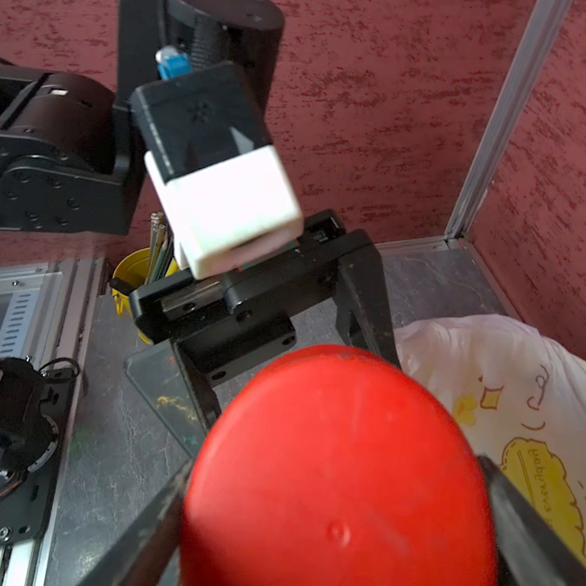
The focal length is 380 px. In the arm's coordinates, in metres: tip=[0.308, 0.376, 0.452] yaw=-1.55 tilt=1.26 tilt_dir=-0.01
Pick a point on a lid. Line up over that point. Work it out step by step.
Lid: pixel (335, 494)
Where the gripper would land: (332, 485)
Offset right in the picture ≈ -0.001 m
Offset up in the picture ≈ -0.009 m
Picture right, in the arm's axes = (cos(yaw), sin(yaw)) = (cos(-1.55), sin(-1.55)) = (0.021, -1.000)
Picture up, in the arm's axes = (-sin(yaw), cos(yaw)) = (1.000, 0.021)
Move = offset right × picture right + offset up × picture up = -0.001 × (0.021, -1.000) + (-0.009) × (1.000, 0.021) = (-0.009, 0.001) m
Goal = tip + move = (0.308, 0.376) + (-0.009, 0.001) = (0.299, 0.377) m
Length of the move = √((-0.009)² + 0.001²) = 0.009 m
Lined up already (within 0.02 m)? 0.009 < 0.02, so yes
